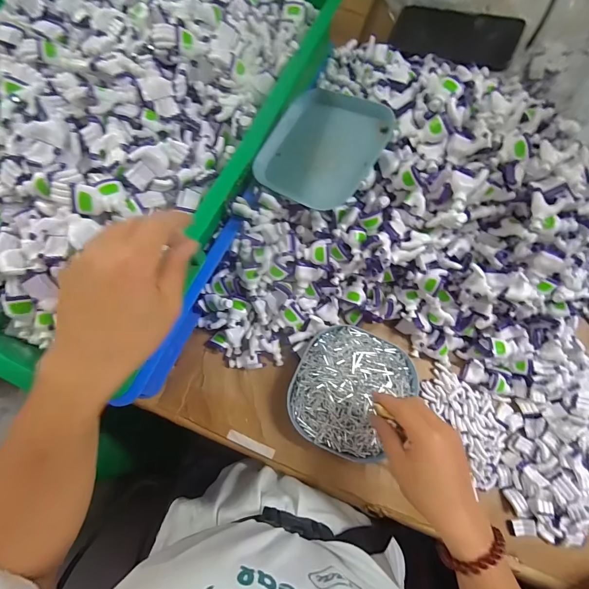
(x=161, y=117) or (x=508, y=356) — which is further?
(x=508, y=356)

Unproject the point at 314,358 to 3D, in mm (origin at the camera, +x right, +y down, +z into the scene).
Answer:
(24, 79, 403)

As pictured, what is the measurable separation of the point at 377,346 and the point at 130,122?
14.37 inches

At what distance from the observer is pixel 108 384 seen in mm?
202

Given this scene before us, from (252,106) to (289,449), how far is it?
1.321ft

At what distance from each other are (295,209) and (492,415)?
0.36m

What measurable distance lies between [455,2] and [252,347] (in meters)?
0.56

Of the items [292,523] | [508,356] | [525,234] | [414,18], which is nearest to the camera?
[292,523]

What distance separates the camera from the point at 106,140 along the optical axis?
0.32 metres

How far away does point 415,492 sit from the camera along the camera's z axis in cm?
28.7

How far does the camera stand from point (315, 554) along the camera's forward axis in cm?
27.0

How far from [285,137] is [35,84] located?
0.26m

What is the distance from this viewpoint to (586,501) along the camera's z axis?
372 millimetres

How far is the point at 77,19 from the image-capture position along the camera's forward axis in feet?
1.32

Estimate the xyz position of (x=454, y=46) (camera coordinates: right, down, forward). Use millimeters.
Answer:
(252, -389, 520)

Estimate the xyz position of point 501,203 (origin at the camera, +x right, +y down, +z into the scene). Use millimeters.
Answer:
(227, -100, 364)

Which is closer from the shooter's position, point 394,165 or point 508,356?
point 394,165

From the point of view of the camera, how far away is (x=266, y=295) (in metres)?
0.40

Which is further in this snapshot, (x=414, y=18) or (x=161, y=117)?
(x=414, y=18)

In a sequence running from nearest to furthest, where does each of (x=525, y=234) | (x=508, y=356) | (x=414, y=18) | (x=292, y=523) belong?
(x=292, y=523) < (x=525, y=234) < (x=508, y=356) < (x=414, y=18)

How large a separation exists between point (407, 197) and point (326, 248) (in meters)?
0.11

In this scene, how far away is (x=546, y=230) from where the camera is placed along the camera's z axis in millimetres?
352

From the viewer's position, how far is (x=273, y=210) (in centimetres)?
39.2
